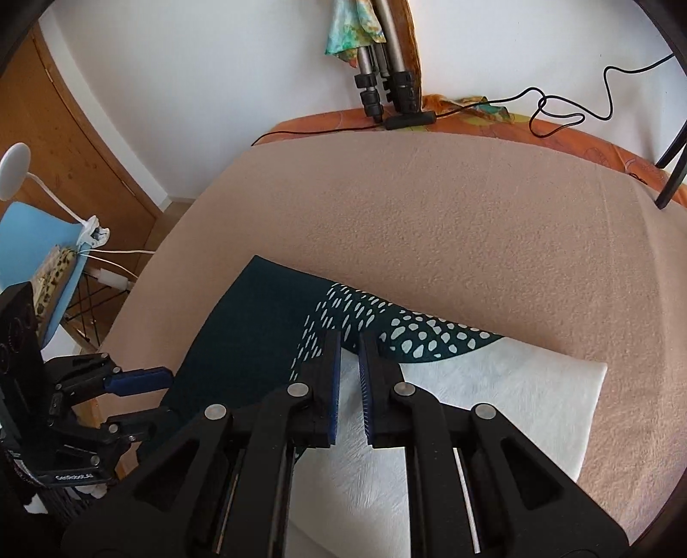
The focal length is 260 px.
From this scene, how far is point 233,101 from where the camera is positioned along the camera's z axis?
44.4cm

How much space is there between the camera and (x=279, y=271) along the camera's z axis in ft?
0.65

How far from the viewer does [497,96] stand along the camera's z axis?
0.815 ft

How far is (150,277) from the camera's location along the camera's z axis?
28.6 cm

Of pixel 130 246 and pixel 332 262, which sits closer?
pixel 332 262

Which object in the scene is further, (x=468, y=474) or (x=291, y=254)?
(x=291, y=254)

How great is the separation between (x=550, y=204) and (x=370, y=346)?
0.645 ft

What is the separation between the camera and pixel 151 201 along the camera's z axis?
3.754 feet

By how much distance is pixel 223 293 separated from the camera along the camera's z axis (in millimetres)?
221

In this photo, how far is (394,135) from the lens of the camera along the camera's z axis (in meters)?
0.28

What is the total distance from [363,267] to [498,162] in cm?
17.6

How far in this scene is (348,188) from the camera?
24.6cm

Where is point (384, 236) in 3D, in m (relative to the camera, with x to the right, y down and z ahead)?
(0.032, -0.030, 0.200)

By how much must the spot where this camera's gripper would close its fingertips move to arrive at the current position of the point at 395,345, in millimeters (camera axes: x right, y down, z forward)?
(26, -1, 1)

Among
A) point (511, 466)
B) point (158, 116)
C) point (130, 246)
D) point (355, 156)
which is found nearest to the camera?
point (511, 466)

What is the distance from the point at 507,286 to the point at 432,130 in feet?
0.74

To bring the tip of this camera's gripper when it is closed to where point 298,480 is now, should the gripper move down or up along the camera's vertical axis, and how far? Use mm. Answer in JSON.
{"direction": "down", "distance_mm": 78}

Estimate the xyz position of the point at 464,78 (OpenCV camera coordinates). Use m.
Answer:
(0.162, -0.265, 0.250)

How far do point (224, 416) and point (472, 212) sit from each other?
0.670ft

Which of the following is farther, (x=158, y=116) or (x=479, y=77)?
(x=158, y=116)

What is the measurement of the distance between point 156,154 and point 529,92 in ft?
3.89

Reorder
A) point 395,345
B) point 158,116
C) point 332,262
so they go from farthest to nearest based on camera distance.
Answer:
point 158,116 → point 332,262 → point 395,345

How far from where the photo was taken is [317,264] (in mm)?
204

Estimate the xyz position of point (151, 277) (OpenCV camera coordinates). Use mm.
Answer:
(-256, 2, 284)

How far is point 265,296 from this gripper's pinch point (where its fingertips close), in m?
0.09

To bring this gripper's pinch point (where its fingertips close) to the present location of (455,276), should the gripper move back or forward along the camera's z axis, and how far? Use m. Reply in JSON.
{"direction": "forward", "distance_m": 0.035}

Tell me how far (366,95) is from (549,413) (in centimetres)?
36.8
